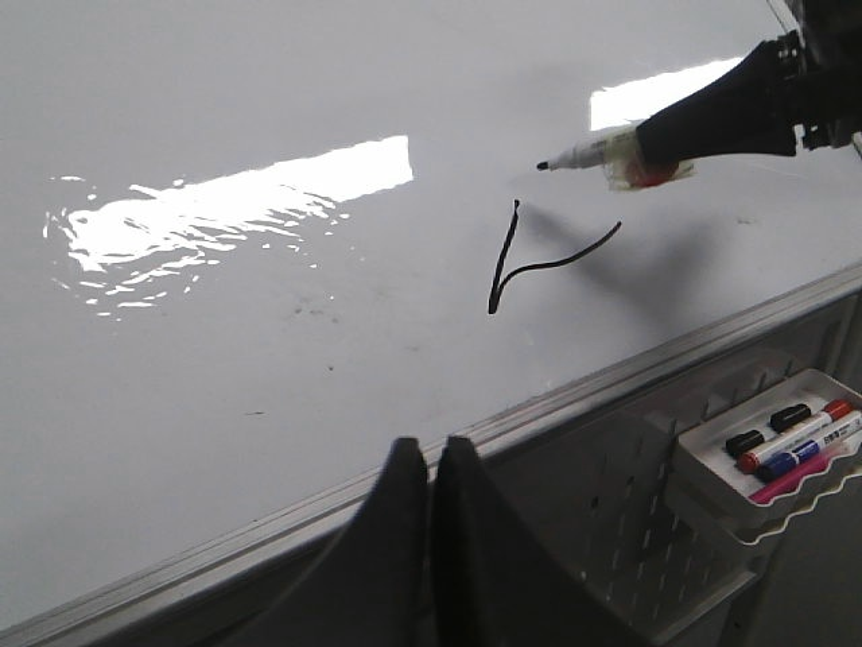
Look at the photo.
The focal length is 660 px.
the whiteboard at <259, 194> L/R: Left
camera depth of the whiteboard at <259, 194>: 34 centimeters
